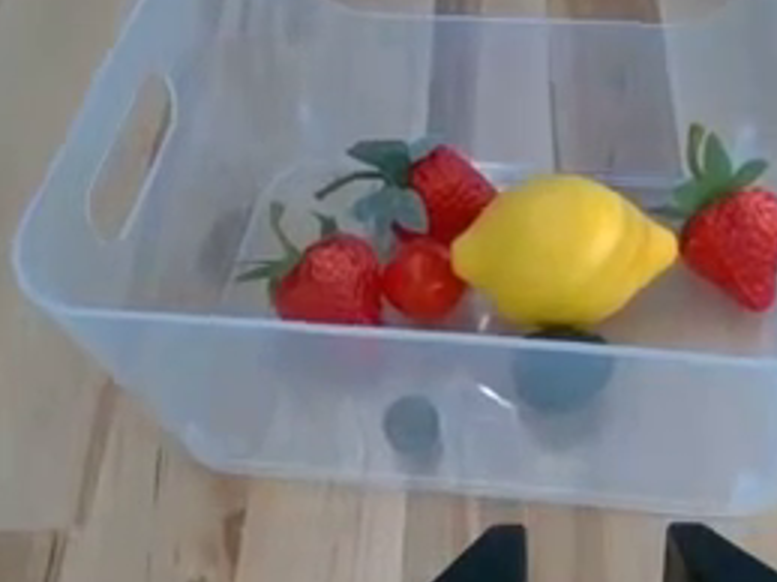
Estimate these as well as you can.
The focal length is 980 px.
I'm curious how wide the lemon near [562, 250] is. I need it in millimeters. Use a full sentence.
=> Side to side, the width of the lemon near [562, 250] is about 46 millimeters.
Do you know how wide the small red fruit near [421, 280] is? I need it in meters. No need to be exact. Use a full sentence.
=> The width across the small red fruit near [421, 280] works out to 0.02 meters.
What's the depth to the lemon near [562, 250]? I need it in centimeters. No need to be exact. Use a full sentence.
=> The camera sees the lemon near [562, 250] at a depth of 27 centimeters.
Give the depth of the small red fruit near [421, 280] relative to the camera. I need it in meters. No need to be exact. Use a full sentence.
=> The small red fruit near [421, 280] has a depth from the camera of 0.29 meters.
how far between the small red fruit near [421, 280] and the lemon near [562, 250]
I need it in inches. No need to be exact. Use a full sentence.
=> Measured point to point, the small red fruit near [421, 280] and the lemon near [562, 250] are 2 inches apart.
